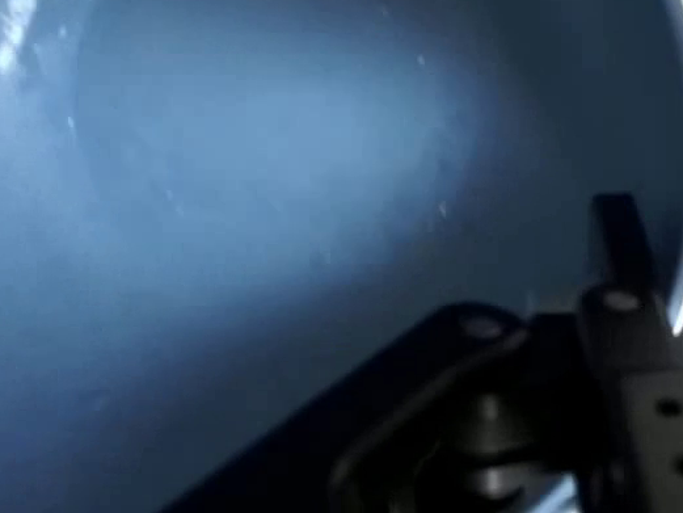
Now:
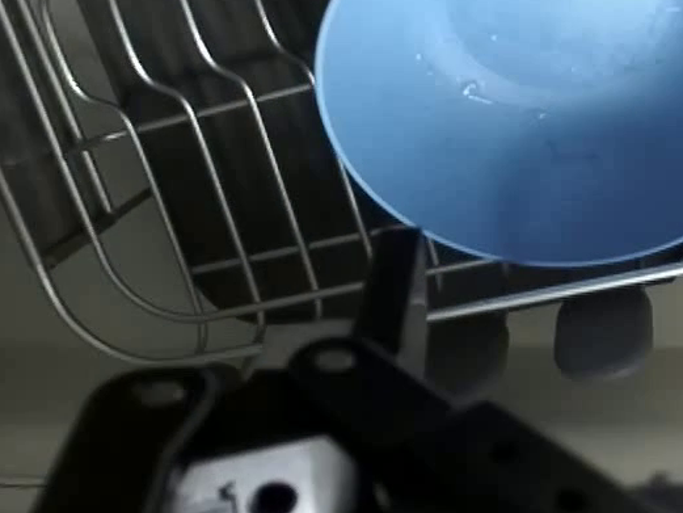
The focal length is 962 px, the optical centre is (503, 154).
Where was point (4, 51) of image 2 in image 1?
out of view
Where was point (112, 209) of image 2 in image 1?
out of view
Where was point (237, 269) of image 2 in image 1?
out of view
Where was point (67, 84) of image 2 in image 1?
out of view
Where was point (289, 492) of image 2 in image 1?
on the gripper
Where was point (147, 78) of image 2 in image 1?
out of view
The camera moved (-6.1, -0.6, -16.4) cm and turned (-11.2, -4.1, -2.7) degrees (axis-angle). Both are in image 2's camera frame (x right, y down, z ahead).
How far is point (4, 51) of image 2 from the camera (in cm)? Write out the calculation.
Same point in image 1: out of view, so can't triangulate
Depth by eye ≈ 42.6 cm
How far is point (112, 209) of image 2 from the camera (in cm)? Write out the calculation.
Same point in image 1: out of view, so can't triangulate
Depth by eye ≈ 46.3 cm
